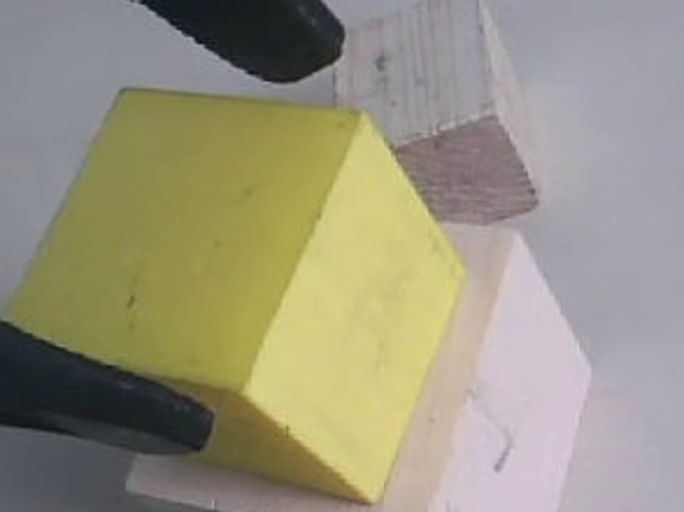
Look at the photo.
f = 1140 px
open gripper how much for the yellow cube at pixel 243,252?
The yellow cube at pixel 243,252: about 3.2 in.
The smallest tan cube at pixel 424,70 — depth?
Its depth is about 13.3 in.
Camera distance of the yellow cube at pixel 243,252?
It's about 8.4 in away.
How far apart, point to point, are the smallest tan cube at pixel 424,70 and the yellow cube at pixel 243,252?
Looks like 5.8 in.
